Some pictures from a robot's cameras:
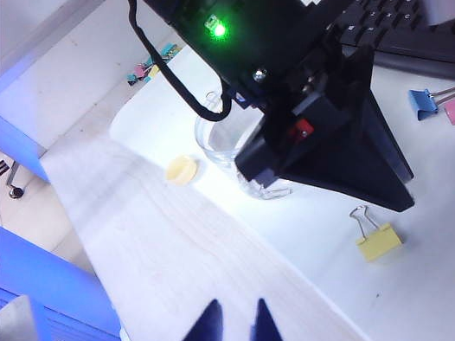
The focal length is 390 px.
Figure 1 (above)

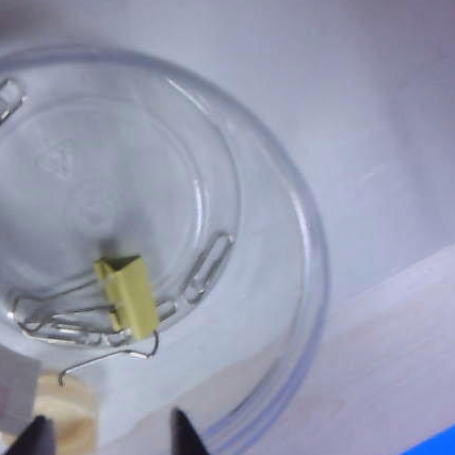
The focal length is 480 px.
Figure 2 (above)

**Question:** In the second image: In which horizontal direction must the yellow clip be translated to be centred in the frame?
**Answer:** Right.

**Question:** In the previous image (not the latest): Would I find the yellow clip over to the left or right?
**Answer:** Right.

